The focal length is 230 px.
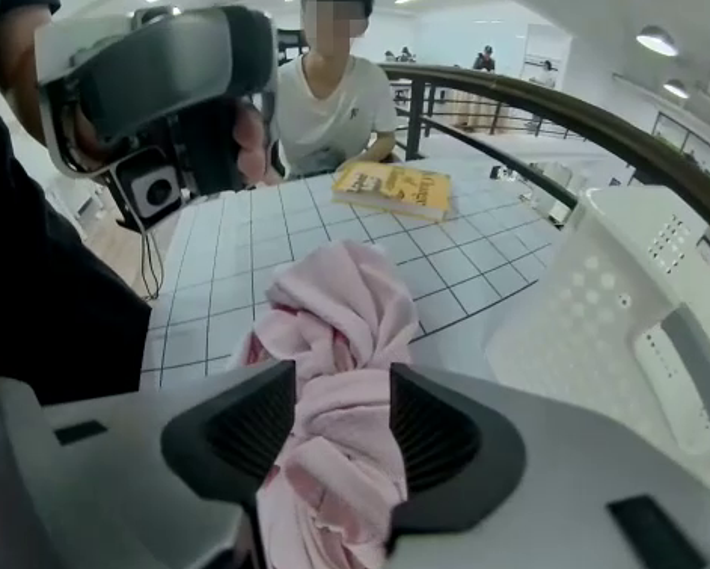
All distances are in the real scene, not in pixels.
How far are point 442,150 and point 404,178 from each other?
2876 millimetres

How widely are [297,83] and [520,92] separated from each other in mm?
636

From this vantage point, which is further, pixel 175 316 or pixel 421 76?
pixel 421 76

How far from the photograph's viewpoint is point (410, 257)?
361 millimetres

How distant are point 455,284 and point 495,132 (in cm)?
407.0

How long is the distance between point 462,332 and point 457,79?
810 mm

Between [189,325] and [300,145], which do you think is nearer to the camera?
[189,325]

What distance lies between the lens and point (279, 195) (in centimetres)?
47.3

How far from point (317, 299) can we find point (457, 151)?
3412mm

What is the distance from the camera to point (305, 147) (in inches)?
25.82

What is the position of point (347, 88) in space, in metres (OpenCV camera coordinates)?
(-0.017, -0.595, 0.544)

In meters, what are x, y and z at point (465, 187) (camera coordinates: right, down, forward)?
(0.272, -0.229, 0.495)

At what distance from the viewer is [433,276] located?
0.337m

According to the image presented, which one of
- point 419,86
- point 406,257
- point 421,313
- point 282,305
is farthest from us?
point 419,86

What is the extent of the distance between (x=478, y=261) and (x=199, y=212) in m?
0.585

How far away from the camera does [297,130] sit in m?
0.612

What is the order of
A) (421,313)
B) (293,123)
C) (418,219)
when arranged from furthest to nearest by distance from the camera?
(293,123), (418,219), (421,313)

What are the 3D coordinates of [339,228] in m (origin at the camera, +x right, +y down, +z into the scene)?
(-0.027, -0.101, 0.402)

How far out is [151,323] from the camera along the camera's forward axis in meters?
0.272

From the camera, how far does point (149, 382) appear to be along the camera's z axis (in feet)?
0.733

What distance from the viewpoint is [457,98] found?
2.572 metres

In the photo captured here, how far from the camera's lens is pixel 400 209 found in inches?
16.70

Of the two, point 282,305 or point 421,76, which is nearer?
point 282,305
